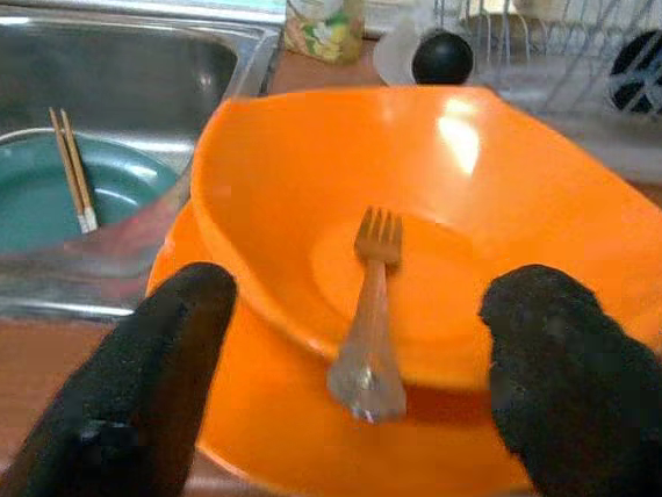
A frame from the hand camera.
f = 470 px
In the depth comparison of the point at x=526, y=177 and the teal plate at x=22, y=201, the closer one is the point at x=526, y=177.
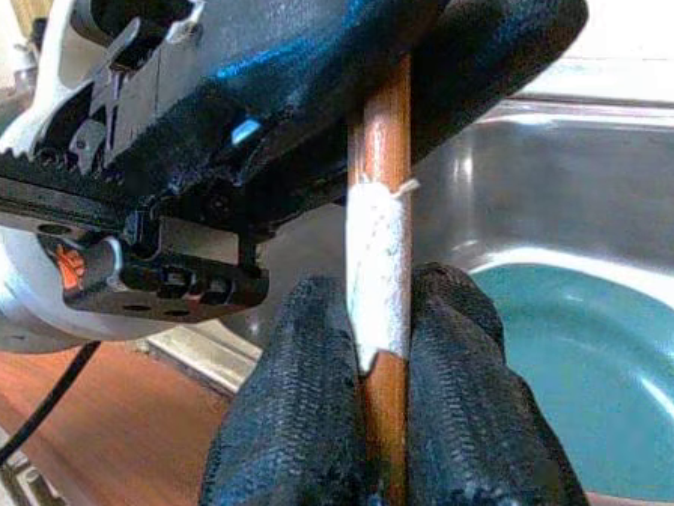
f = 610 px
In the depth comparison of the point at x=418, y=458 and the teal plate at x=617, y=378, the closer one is the point at x=418, y=458.
